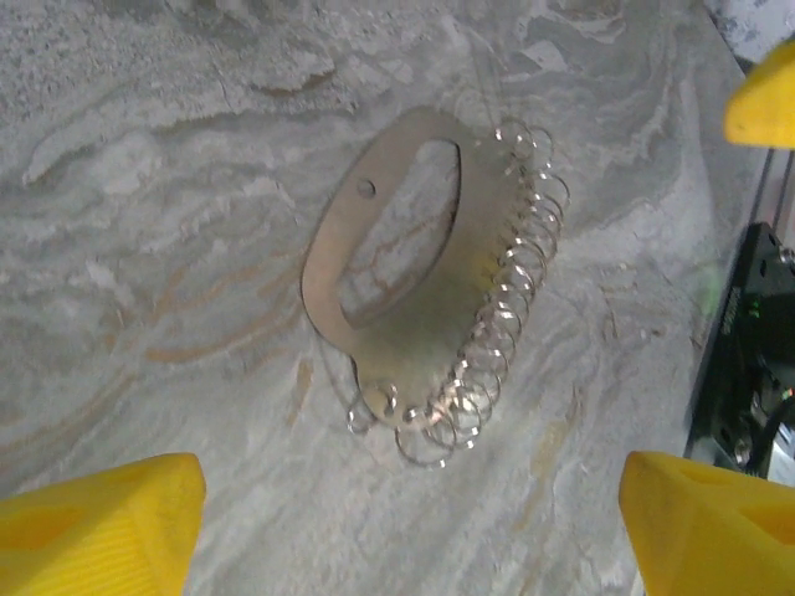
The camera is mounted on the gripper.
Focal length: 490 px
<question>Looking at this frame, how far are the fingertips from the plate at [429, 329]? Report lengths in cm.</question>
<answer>11.1 centimetres.</answer>
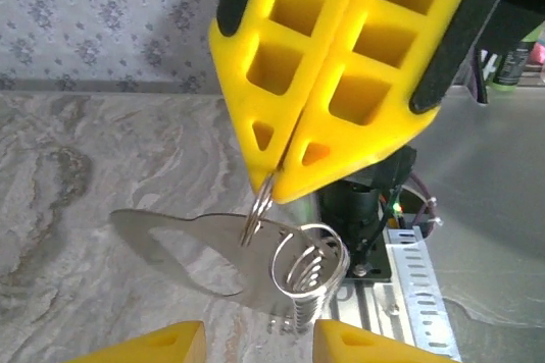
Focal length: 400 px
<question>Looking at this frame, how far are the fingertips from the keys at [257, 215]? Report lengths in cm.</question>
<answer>3.0 centimetres.</answer>
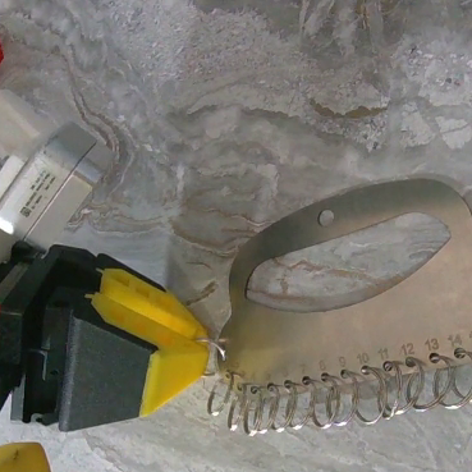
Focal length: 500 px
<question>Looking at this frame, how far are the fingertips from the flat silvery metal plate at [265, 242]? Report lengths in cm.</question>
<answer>16.3 centimetres.</answer>
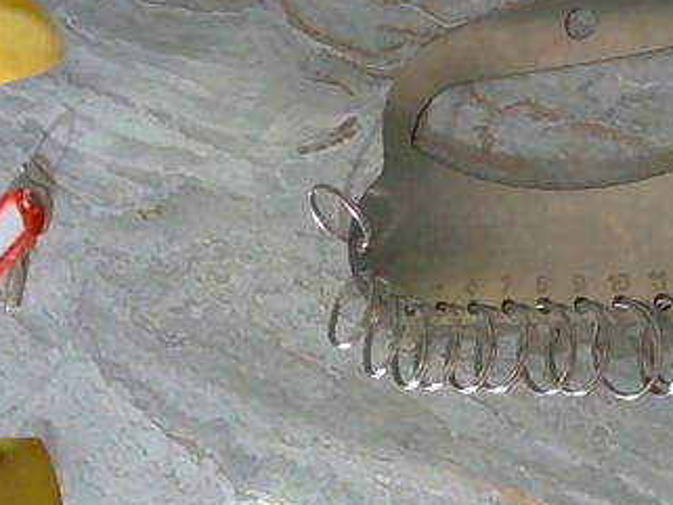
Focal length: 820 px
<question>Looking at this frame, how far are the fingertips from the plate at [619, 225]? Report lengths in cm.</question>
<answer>11.7 centimetres.</answer>
